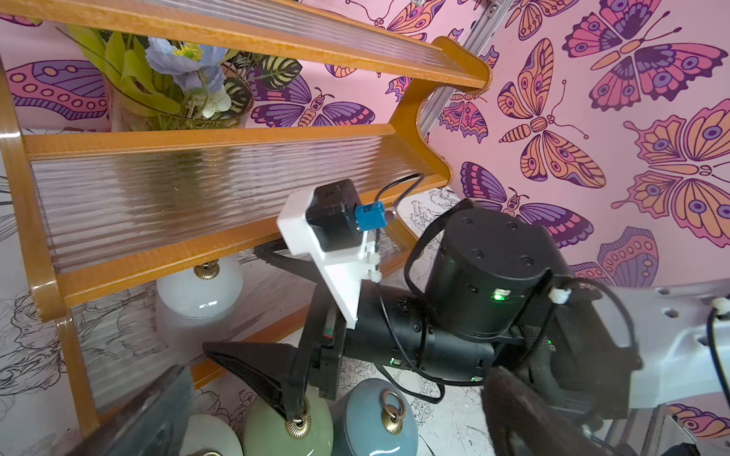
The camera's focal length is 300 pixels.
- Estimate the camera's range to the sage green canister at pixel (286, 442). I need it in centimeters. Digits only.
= 23.0
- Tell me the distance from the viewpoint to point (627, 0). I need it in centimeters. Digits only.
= 57.9
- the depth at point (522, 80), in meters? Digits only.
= 0.736
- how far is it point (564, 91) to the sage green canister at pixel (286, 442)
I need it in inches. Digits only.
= 31.1
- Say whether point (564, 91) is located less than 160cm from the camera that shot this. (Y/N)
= Y.
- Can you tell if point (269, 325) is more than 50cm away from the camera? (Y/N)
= N.
